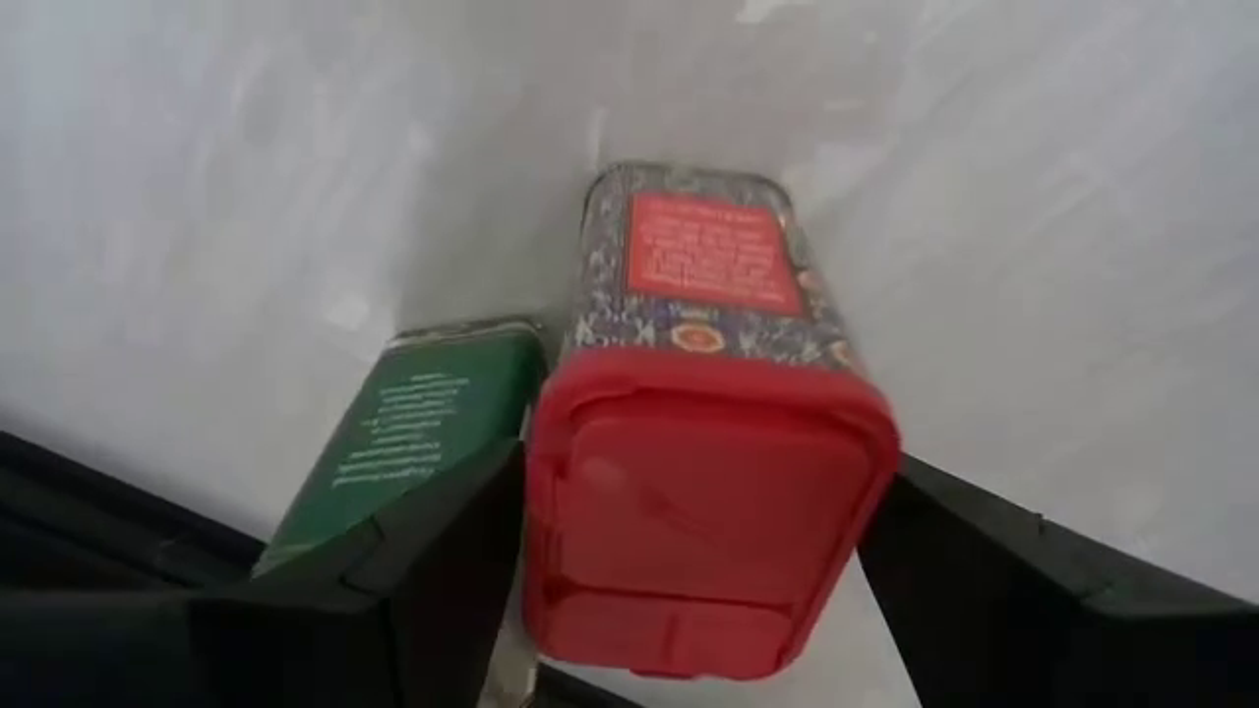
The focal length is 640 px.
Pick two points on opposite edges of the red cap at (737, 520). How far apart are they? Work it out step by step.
Actual size: about 4.6 cm
Edges: (528, 498), (859, 533)
Size in pixels = sqrt((859 - 528)^2 + (533 - 498)^2) = 333 px
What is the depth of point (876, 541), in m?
0.094
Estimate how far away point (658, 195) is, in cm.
12.5
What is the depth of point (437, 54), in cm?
13.2
